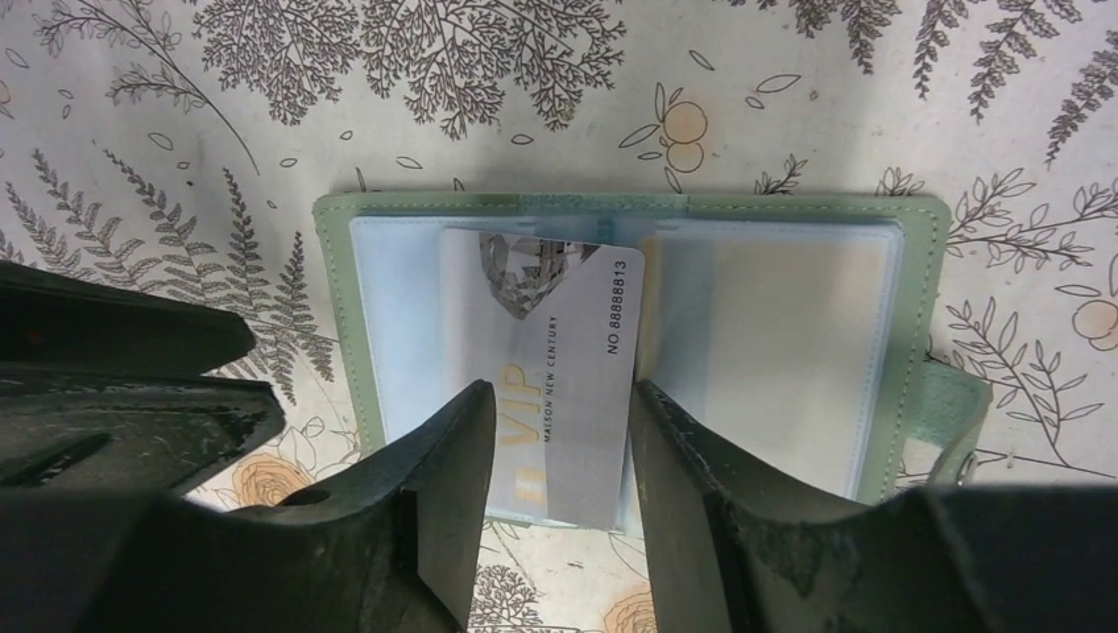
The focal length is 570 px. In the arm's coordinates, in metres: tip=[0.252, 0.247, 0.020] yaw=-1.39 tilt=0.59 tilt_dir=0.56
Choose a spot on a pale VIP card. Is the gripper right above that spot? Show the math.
Pale VIP card: pixel (541, 296)
Going straight down, the gripper lands at: (567, 382)
Offset right in the picture ~ -0.007 m
Offset up in the picture ~ 0.025 m
Picture right, in the arm's axes = (cos(yaw), sin(yaw)) = (cos(-1.39), sin(-1.39)) = (0.180, -0.984)
Picture up, in the arm's axes = (-sin(yaw), cos(yaw)) = (0.984, 0.180)
Move = offset right * picture right + offset up * picture up = -0.007 * (0.180, -0.984) + 0.025 * (0.984, 0.180) = (0.023, 0.011) m
Target = tip + move = (0.252, 0.247) + (0.023, 0.011) = (0.275, 0.258) m
Length of the move = sqrt(0.023**2 + 0.011**2) = 0.025 m
Lined up (within 0.02 m)? 0.025 >= 0.02, so no
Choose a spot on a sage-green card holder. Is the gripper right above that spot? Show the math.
Sage-green card holder: pixel (790, 280)
Going straight down, the gripper lands at: (567, 382)
Offset right in the picture ~ 0.055 m
Offset up in the picture ~ 0.030 m
Picture right, in the arm's axes = (cos(yaw), sin(yaw)) = (cos(-1.39), sin(-1.39)) = (0.180, -0.984)
Picture up, in the arm's axes = (-sin(yaw), cos(yaw)) = (0.984, 0.180)
Move = offset right * picture right + offset up * picture up = 0.055 * (0.180, -0.984) + 0.030 * (0.984, 0.180) = (0.039, -0.049) m
Target = tip + move = (0.252, 0.247) + (0.039, -0.049) = (0.291, 0.198) m
Length of the move = sqrt(0.039**2 + (-0.049)**2) = 0.063 m
Lined up (within 0.02 m)? 0.063 >= 0.02, so no
